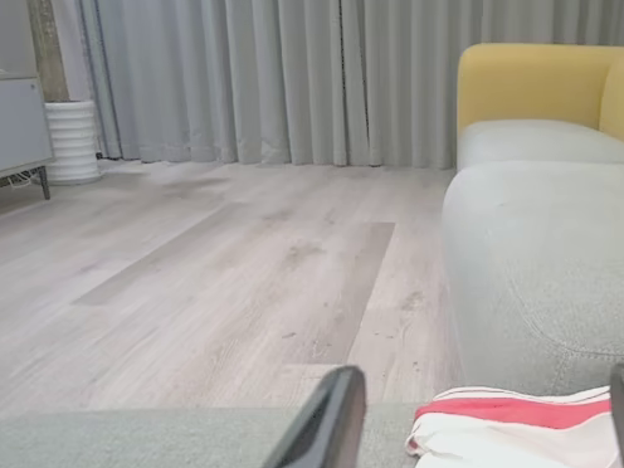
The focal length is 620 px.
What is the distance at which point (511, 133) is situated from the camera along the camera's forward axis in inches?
83.16

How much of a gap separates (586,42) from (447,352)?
276.3 cm

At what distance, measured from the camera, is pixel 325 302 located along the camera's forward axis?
1611 millimetres

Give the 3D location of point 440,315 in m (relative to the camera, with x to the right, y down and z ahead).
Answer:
(0.306, 0.192, 1.473)

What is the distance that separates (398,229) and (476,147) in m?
0.463

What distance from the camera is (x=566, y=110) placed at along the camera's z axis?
2.618 meters

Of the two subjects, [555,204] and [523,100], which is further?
[523,100]

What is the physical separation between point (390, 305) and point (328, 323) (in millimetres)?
191

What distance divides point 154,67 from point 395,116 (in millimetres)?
1345

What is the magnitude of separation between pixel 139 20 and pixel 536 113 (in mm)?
2272

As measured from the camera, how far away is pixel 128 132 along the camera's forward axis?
4.001 meters

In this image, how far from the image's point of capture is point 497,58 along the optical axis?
2697mm

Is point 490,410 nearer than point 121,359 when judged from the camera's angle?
Yes

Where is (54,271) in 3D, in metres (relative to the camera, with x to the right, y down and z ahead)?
(-0.705, 0.116, 1.973)

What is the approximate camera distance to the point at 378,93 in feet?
11.999

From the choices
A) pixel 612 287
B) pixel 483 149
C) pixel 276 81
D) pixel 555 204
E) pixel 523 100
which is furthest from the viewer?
pixel 276 81

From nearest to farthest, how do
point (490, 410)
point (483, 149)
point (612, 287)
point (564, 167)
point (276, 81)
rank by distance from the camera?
point (490, 410) → point (612, 287) → point (564, 167) → point (483, 149) → point (276, 81)

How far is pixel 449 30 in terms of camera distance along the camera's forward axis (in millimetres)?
3497

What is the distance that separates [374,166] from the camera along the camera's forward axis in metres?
3.744

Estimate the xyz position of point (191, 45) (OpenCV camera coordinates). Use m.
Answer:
(-0.613, -1.006, 3.820)

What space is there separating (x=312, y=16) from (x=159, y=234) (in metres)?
1.837

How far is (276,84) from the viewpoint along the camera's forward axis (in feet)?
12.368

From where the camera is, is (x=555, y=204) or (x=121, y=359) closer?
(x=555, y=204)
